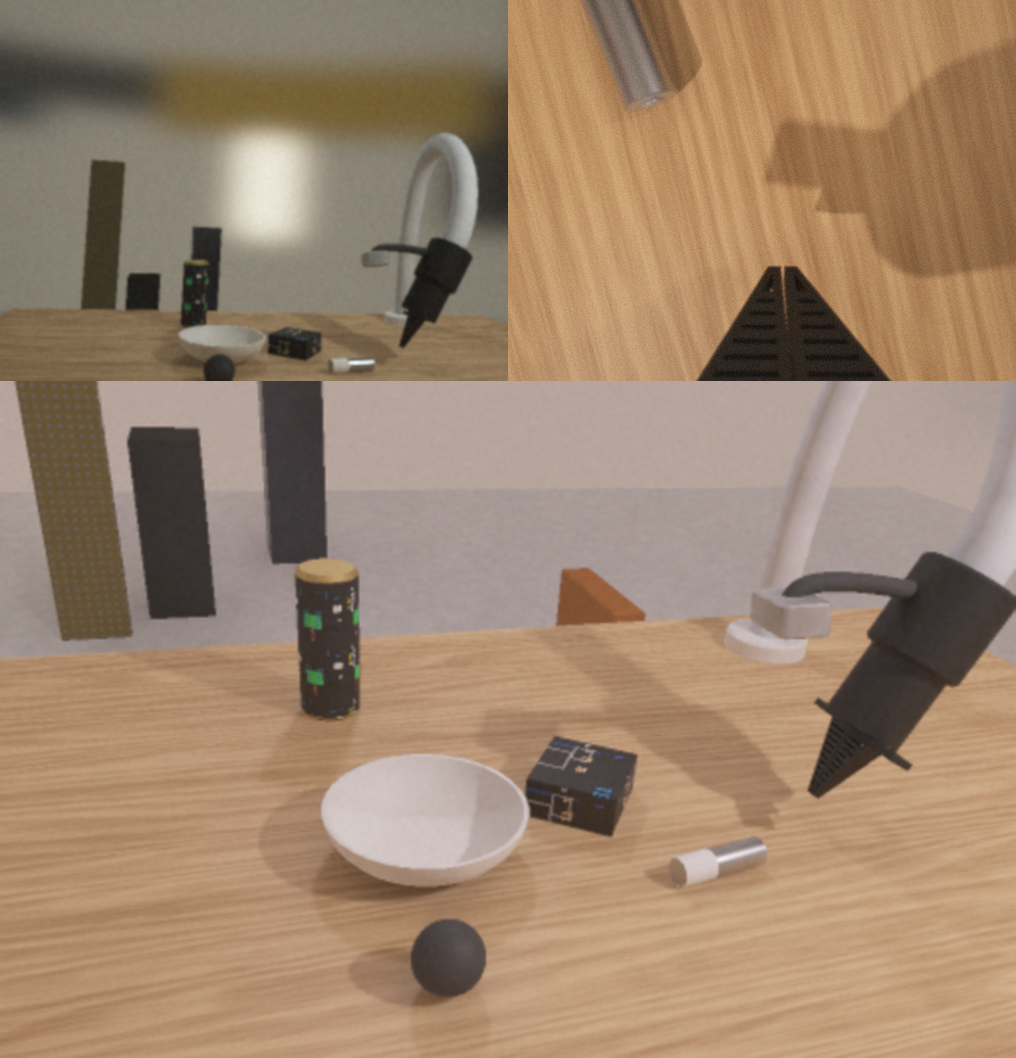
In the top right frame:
How far is the battery at [617, 16] from pixel [687, 190]?
(A) 15.3 centimetres
(B) 4.6 centimetres
(C) 6.9 centimetres
(D) 10.2 centimetres
C
Please estimate how far pixel [711, 31] lies from pixel [783, 219].
(A) 15.9 centimetres
(B) 65.9 centimetres
(C) 7.8 centimetres
(D) 32.3 centimetres
C
Depth-wise, pixel [783, 219] or the battery at [617, 16]: which comes first?
(A) pixel [783, 219]
(B) the battery at [617, 16]
B
